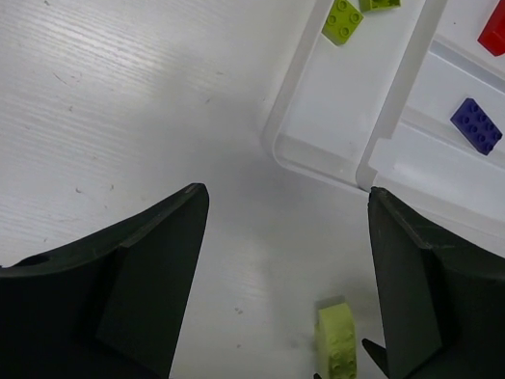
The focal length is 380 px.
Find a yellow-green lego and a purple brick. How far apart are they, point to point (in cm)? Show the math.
Yellow-green lego: at (335, 340), depth ≈ 37.6 cm
Purple brick: at (470, 121), depth ≈ 40.8 cm
Gap in the image plane ≈ 26.7 cm
Depth gap = 40.8 - 37.6 = 3.2 cm
Straight-line distance = √(gap in the image plane² + depth gap²) = √(26.7² + 3.2²) = 26.9 cm
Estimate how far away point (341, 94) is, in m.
0.370
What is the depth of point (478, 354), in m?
0.060
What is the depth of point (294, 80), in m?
0.344
